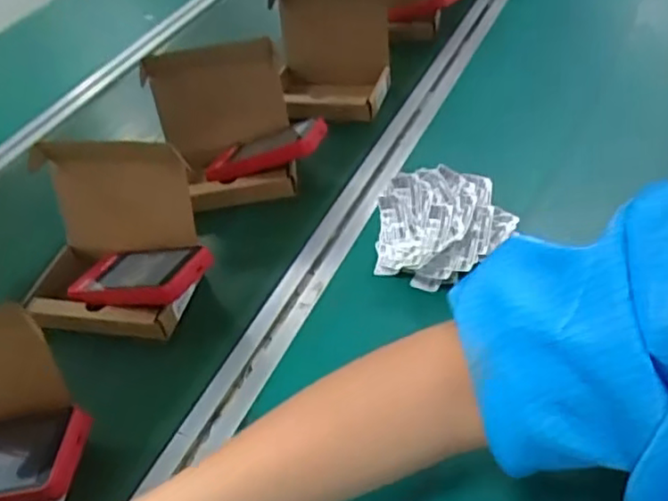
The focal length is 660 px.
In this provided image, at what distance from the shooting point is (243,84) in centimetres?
70.4

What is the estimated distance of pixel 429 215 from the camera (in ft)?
1.779

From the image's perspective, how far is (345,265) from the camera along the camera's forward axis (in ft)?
1.894

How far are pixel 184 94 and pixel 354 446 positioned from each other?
0.480 metres

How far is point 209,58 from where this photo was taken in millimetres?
695

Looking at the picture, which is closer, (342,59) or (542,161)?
(342,59)

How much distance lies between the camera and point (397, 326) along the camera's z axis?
1.771 feet

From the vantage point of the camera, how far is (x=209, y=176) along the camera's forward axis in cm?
68.8

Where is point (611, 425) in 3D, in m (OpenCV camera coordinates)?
(0.124, 0.078, 0.297)

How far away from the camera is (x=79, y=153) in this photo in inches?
22.77

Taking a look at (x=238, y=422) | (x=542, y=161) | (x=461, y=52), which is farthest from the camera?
(x=542, y=161)

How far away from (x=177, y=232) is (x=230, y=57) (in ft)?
0.738

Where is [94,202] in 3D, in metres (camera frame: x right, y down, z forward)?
(-0.214, -0.043, 0.594)

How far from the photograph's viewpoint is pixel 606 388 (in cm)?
28.5

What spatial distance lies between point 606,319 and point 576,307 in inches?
0.56

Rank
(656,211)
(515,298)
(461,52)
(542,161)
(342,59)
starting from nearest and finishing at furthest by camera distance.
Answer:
(656,211)
(515,298)
(461,52)
(342,59)
(542,161)

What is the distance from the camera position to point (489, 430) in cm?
31.9

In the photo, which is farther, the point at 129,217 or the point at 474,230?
the point at 129,217

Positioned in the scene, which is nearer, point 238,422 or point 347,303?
point 238,422

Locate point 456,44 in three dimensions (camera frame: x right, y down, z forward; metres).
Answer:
(0.154, -0.261, 0.838)

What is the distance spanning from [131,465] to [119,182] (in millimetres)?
244

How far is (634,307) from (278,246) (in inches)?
15.61

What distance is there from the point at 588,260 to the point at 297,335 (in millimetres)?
288
